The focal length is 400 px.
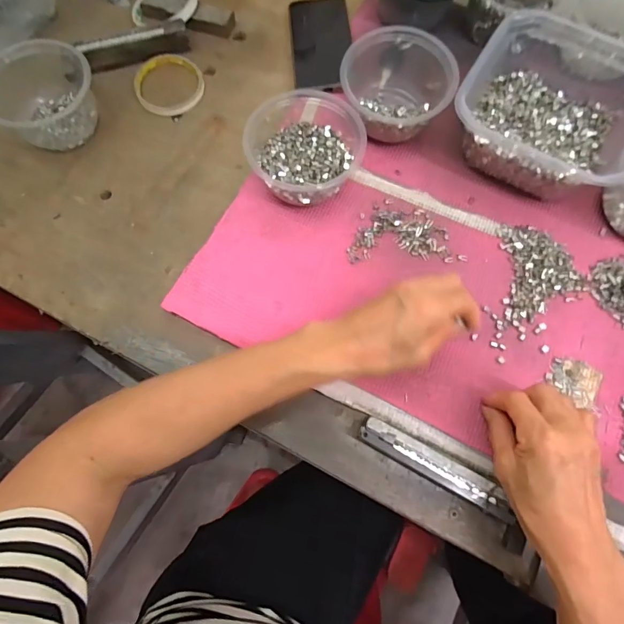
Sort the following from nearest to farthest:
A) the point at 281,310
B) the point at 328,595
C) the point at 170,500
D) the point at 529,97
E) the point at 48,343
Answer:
the point at 281,310
the point at 529,97
the point at 328,595
the point at 48,343
the point at 170,500

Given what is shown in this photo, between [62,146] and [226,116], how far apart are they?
188 millimetres

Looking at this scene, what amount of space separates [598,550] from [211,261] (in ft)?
1.25

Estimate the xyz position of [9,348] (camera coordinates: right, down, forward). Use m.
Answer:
(-0.548, 0.065, 0.730)

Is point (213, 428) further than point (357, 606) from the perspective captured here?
No

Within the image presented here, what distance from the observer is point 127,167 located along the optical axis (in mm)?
456

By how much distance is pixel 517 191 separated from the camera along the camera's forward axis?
0.43 m

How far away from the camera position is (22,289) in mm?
410

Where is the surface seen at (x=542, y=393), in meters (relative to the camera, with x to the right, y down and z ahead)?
(0.181, 0.064, 0.317)

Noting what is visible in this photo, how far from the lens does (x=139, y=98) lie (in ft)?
1.59

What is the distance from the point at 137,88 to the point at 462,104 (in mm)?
377

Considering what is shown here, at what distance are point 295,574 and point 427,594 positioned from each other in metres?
0.61

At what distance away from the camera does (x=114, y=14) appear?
54.2 centimetres

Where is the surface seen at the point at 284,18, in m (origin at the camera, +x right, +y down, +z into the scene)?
(-0.035, -0.379, 0.520)

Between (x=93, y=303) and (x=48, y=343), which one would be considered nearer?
(x=93, y=303)

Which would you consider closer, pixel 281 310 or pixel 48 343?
pixel 281 310

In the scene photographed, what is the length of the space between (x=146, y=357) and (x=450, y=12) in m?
0.54

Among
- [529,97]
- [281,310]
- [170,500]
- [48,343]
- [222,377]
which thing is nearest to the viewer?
[222,377]

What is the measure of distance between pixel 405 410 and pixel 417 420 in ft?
0.04

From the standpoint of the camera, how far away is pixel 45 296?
16.18 inches

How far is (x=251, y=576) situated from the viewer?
0.48 metres

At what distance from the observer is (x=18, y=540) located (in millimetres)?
223

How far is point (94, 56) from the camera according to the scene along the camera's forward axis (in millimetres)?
476
